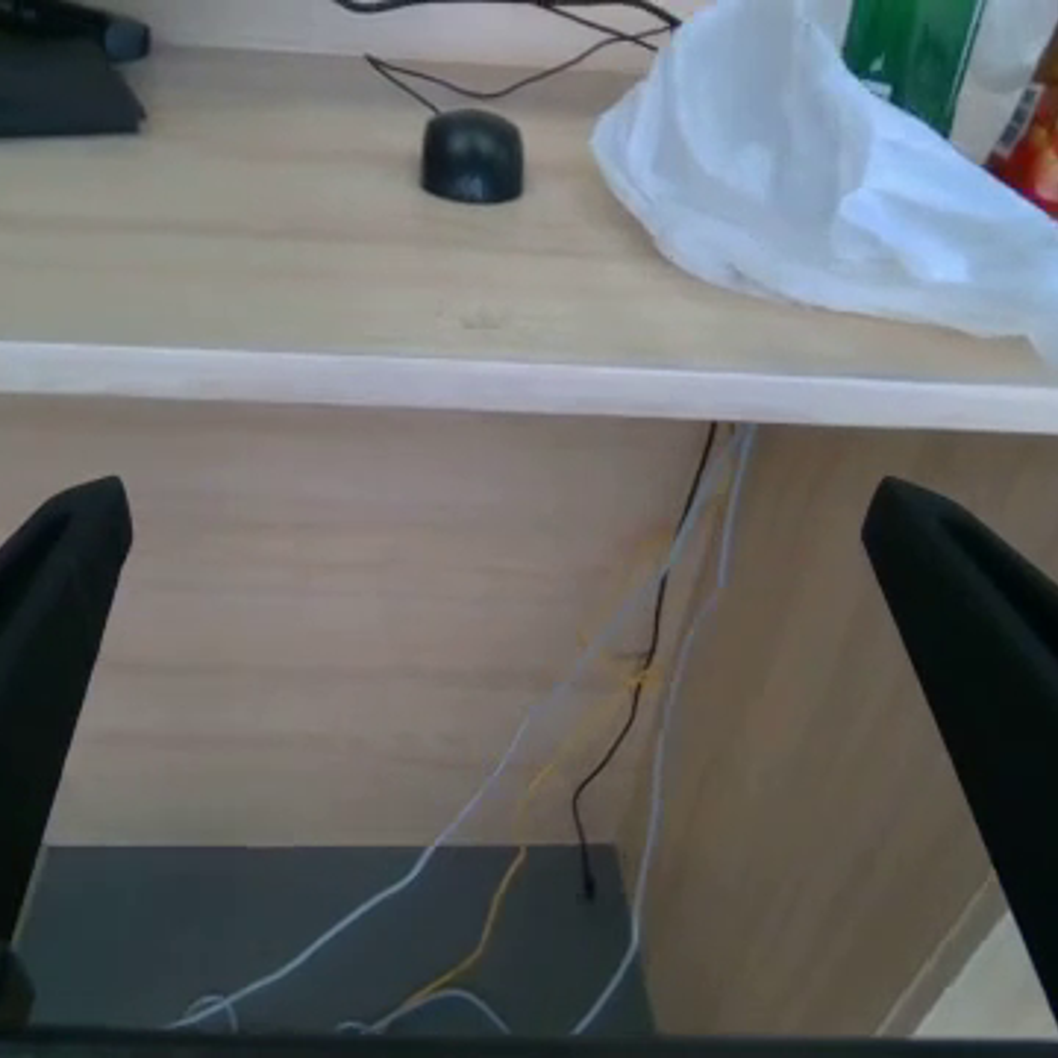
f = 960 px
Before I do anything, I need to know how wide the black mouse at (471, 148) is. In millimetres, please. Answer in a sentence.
The black mouse at (471, 148) is roughly 47 millimetres across.

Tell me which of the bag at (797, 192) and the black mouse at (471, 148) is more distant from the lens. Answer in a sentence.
Out of the bag at (797, 192) and the black mouse at (471, 148), the one further from the camera is the black mouse.

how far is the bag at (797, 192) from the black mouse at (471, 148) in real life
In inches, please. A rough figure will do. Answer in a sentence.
From the black mouse at (471, 148) to the bag at (797, 192) it is 7 inches.

